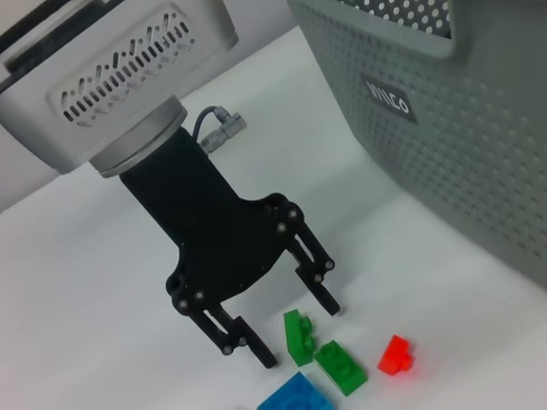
Work out how far pixel x=107, y=327 is from the camera's viewpoint.
(1) 1055 millimeters
(2) 742 millimeters
(3) 367 millimeters
(4) 522 millimeters
(4) 522 millimeters
Along the viewing direction, how far away is pixel x=107, y=370?
(1) 483 millimeters
(2) 846 millimeters
(1) 483 millimeters
What's the depth of pixel x=340, y=130 in this frame?
(1) 814 millimeters
(2) 577 millimeters
(2) 577 millimeters
Going by depth from the camera, is pixel x=504, y=184 the nearer one relative to pixel x=45, y=190?
(1) No
(2) Yes
(2) Yes
I need to know: is pixel x=508, y=355 over 200 millimeters from the camera?
(1) Yes
(2) No
(1) Yes
Estimate how far from the lens pixel x=502, y=159 is.
(1) 304 millimeters
(2) 582 millimeters
(1) 304 millimeters
